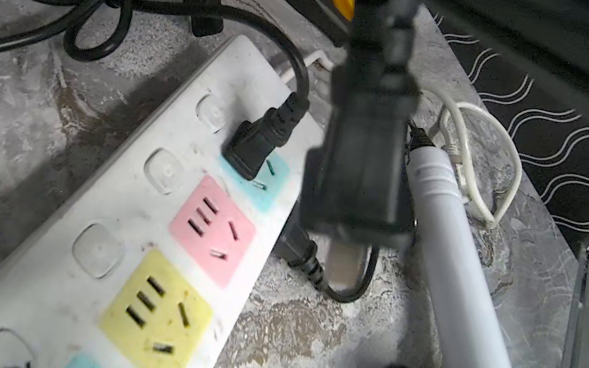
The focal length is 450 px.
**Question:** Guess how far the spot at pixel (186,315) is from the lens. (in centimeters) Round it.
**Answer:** About 16 centimeters

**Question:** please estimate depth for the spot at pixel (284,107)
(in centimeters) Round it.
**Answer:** About 21 centimeters

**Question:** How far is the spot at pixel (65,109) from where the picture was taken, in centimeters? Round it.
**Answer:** About 18 centimeters

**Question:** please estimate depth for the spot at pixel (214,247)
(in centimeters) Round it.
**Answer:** About 18 centimeters

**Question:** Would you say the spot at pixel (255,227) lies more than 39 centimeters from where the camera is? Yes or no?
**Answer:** No

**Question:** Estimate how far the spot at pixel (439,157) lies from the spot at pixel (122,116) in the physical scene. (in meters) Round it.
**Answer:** About 0.24 meters

